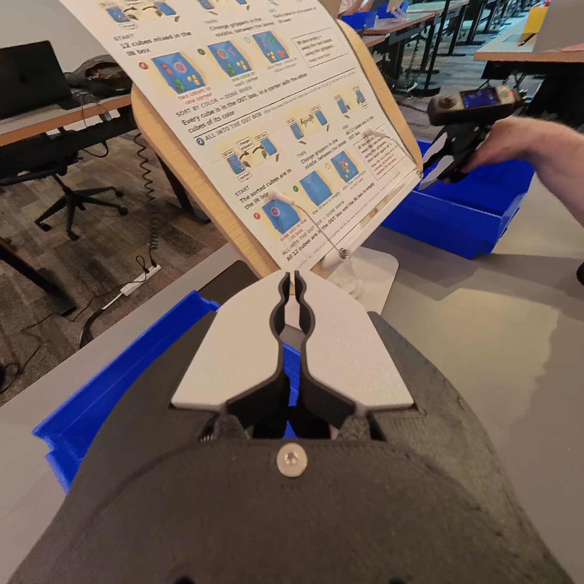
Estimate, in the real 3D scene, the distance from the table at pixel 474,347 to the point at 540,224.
35.8 cm

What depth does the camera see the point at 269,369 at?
7.2 cm

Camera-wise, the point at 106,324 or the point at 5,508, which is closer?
the point at 5,508

